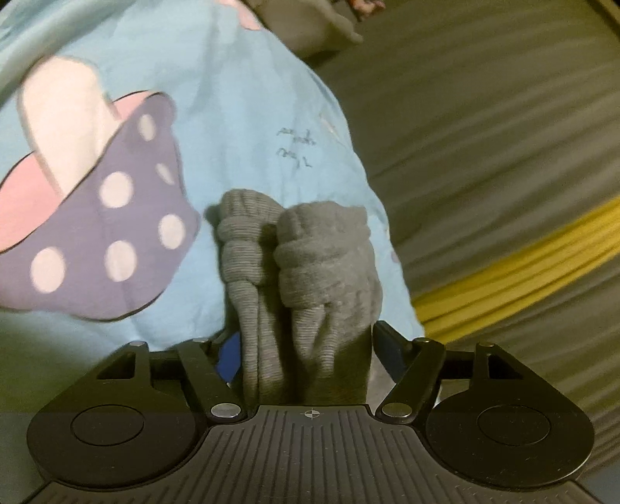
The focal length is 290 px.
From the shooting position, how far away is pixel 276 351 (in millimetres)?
131

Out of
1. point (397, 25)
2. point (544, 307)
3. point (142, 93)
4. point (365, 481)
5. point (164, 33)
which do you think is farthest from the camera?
point (397, 25)

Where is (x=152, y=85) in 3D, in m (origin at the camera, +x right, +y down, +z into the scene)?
(-0.092, -0.100, 0.127)

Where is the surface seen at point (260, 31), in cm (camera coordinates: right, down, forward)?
(-7.2, -32.4, 31.5)

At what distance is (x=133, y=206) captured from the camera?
10.4cm

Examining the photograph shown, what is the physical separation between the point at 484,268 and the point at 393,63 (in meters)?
1.007

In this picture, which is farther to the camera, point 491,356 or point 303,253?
point 303,253

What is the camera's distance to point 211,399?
0.211 ft

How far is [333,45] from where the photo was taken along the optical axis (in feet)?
3.400

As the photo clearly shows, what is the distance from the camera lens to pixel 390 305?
1.367 feet

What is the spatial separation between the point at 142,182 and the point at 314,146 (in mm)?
249

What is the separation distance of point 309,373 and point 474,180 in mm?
1179

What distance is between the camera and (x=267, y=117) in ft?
0.822

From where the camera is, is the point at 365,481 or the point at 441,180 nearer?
the point at 365,481

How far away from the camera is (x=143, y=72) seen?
0.402 feet

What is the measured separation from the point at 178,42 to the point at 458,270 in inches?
46.28

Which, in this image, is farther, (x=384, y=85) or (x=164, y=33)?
(x=384, y=85)

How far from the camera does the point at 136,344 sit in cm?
8.8

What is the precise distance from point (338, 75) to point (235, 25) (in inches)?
45.85

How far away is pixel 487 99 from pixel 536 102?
24.9 centimetres

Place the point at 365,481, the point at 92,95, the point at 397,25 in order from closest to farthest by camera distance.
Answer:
the point at 365,481 → the point at 92,95 → the point at 397,25

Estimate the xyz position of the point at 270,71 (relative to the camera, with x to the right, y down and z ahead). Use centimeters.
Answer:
(-4.8, -22.0, 28.7)

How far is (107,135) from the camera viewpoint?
0.097 m
